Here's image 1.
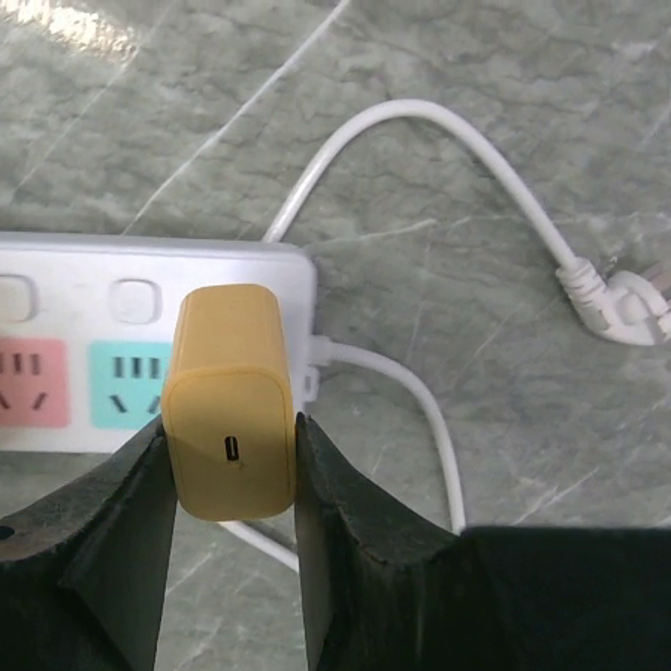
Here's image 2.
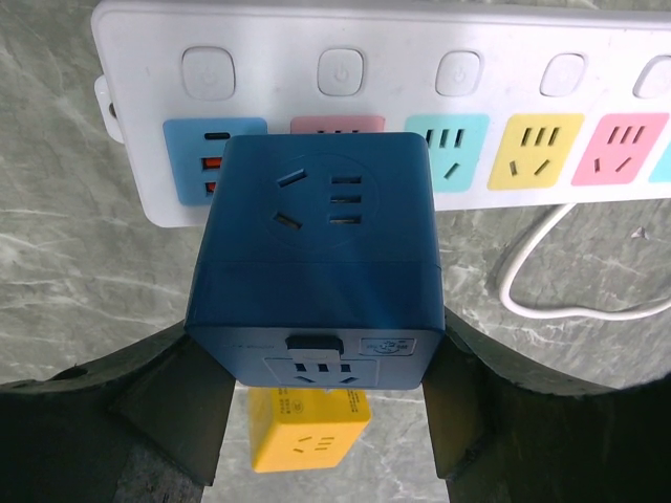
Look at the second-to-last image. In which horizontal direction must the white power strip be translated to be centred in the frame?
right
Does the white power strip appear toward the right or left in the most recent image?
right
